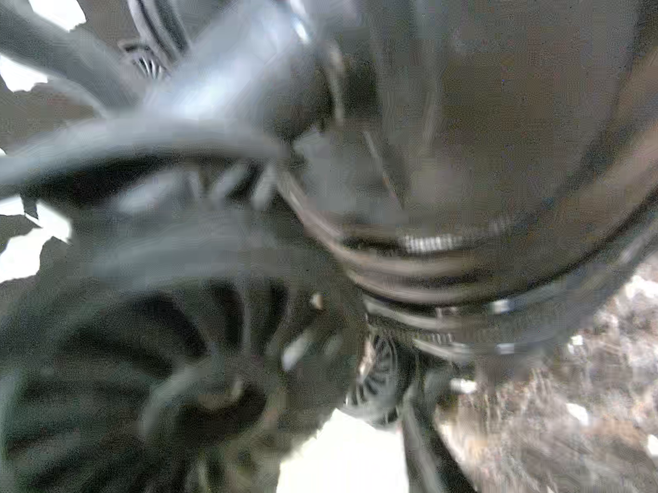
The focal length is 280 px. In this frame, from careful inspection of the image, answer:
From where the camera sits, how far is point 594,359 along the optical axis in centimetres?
14.7

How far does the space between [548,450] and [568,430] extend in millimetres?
14

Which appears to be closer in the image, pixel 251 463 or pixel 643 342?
pixel 251 463

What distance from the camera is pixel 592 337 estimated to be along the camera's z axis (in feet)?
0.50

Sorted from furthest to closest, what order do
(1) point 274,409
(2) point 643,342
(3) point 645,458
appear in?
1. (2) point 643,342
2. (3) point 645,458
3. (1) point 274,409

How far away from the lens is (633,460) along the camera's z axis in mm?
122

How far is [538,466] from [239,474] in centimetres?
15.7

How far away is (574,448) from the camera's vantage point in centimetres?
13.3

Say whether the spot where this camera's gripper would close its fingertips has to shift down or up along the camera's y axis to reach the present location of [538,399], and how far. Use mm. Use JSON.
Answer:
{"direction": "down", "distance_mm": 28}

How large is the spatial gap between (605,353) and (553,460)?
6.2cm

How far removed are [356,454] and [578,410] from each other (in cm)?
12.7

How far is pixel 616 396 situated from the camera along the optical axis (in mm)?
135

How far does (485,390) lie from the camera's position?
163mm

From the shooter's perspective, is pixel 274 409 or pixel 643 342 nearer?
pixel 274 409

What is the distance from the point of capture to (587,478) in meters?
0.12

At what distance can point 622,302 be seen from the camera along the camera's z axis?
153 millimetres

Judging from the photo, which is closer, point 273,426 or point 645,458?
point 273,426

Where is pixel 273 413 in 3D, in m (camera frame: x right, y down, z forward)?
(-0.012, 0.034, 0.060)

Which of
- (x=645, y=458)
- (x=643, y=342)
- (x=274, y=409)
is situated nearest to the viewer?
(x=274, y=409)

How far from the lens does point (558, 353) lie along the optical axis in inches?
6.12

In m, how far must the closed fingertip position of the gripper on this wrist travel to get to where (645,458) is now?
0.15

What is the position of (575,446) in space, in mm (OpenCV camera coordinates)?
(124, 94, 133)

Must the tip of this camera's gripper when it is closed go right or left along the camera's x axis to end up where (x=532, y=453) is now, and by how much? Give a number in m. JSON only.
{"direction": "right", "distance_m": 0.102}

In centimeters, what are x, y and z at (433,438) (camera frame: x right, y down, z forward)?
(2.8, 4.8, 7.2)

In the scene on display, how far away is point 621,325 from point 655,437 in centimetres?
5.1

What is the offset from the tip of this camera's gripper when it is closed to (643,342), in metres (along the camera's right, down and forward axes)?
(0.164, -0.004, 0.046)

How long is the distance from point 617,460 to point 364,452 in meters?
0.13
